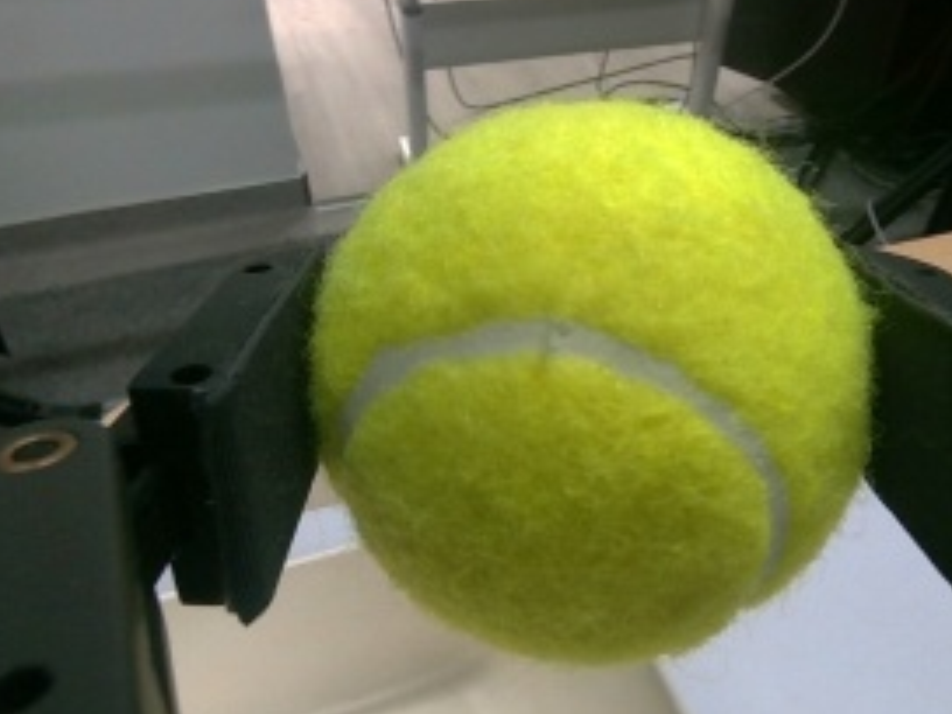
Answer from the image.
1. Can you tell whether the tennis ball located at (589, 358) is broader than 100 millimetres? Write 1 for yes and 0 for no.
0
